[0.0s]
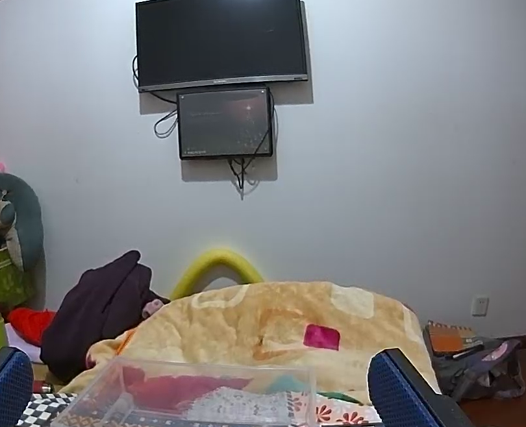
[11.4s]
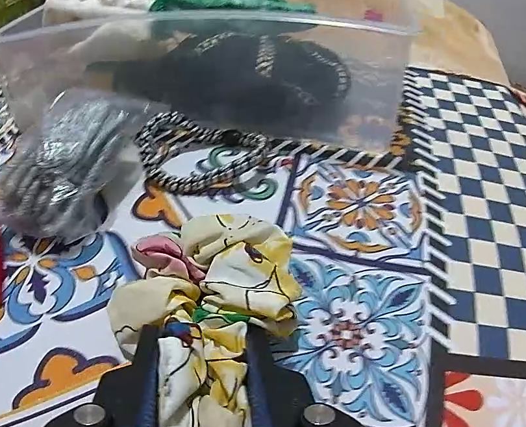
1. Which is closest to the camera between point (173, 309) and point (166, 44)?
point (173, 309)
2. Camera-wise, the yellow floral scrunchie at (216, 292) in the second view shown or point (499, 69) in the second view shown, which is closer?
the yellow floral scrunchie at (216, 292) in the second view shown
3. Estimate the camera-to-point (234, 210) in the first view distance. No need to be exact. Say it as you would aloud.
one hundred seventy-six centimetres
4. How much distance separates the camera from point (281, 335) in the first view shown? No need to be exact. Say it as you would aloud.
ninety centimetres
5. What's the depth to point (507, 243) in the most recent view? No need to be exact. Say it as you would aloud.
seventeen centimetres
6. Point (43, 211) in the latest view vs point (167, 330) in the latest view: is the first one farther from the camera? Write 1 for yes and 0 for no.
1
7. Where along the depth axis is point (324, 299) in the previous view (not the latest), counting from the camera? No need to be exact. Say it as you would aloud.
ninety-nine centimetres
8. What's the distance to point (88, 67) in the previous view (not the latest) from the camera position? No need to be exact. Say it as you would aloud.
one hundred seventy centimetres
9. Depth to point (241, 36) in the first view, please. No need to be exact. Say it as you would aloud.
one hundred fifty-nine centimetres
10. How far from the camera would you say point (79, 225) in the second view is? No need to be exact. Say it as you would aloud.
seventeen centimetres
